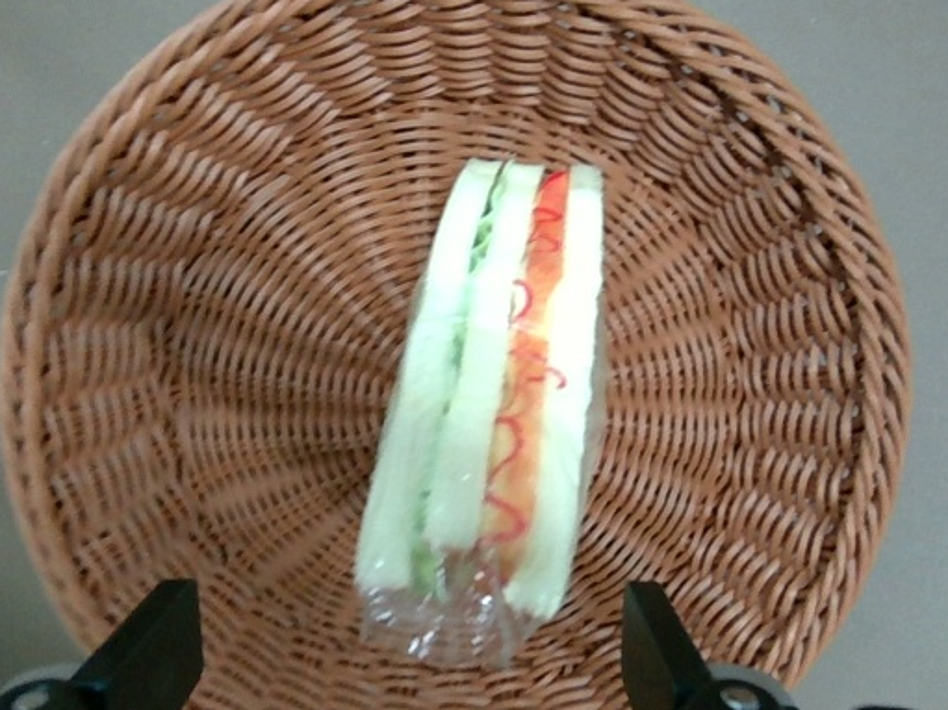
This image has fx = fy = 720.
Current distance from fingertips to the sandwich at (485, 397)? In mm, please. -> About 50 millimetres
